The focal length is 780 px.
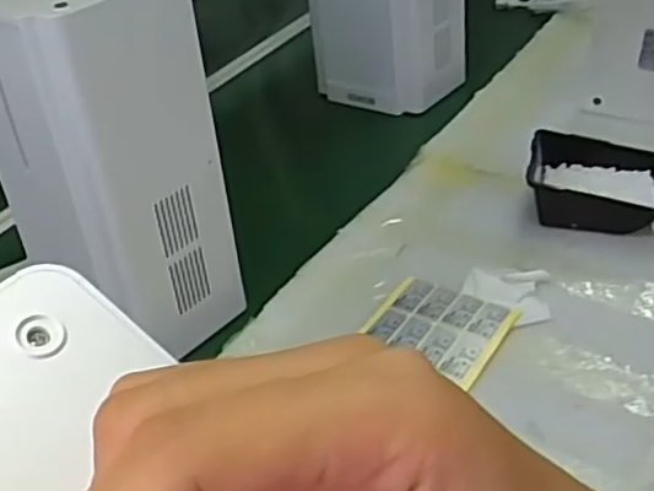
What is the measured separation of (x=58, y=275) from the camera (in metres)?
0.20

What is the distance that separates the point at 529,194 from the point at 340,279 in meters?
0.23

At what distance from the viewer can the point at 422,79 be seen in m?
1.13

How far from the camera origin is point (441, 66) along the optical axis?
1144 mm

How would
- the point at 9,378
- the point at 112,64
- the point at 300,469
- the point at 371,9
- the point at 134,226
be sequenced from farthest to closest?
the point at 371,9 > the point at 134,226 > the point at 112,64 > the point at 9,378 > the point at 300,469

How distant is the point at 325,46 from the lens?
1170mm

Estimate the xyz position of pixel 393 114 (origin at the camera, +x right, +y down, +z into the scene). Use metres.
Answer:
(0.096, -0.192, 1.159)

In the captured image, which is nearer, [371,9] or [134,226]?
[134,226]

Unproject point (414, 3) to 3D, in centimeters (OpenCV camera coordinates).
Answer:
(11.9, -33.3, 108.5)

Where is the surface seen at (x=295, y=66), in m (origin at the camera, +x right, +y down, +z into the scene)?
(-0.077, -0.425, 1.858)

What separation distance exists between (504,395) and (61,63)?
1.462 feet

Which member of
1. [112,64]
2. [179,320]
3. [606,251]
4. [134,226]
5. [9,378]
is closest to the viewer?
[9,378]

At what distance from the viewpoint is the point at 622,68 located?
102.1cm

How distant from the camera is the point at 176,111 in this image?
2.163ft

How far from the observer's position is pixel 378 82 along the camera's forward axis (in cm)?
114.3

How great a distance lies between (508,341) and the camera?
2.371 ft

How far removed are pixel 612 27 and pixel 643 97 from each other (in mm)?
97

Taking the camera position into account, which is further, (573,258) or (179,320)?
(573,258)

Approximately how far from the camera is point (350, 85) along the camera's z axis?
3.864 feet

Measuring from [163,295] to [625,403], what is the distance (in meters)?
0.41

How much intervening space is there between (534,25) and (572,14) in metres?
0.07

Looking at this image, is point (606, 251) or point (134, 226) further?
point (606, 251)

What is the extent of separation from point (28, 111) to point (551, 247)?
1.826ft
